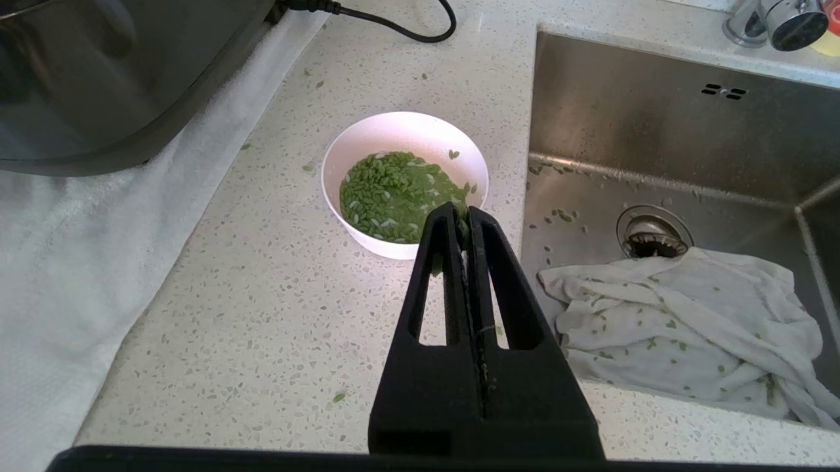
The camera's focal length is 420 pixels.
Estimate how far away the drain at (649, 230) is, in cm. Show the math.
Real size ≈ 11.4 cm
Endpoints: (616, 231), (688, 230)
Size in the image = √((688 - 616)² + (231 - 230)²) = 72 px
Distance = focal length × real size / size in the image = 420 × 11.4 / 72 = 66.5 cm
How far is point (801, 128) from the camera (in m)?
0.571
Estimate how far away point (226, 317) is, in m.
0.315
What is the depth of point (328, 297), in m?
0.328
